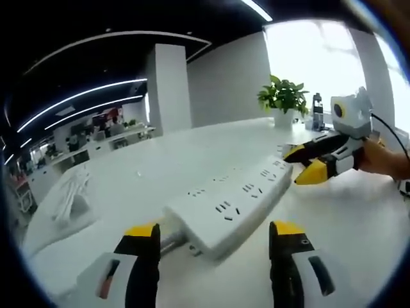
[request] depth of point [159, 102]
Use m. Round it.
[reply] Around 2.64 metres.
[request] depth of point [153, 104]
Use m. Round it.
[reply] Around 2.83 metres.
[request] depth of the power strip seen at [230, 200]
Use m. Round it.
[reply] Around 0.14 metres.
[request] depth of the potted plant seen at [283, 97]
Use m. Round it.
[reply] Around 0.70 metres.
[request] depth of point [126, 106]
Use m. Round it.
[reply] Around 3.75 metres.
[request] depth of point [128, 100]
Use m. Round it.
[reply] Around 3.79 metres.
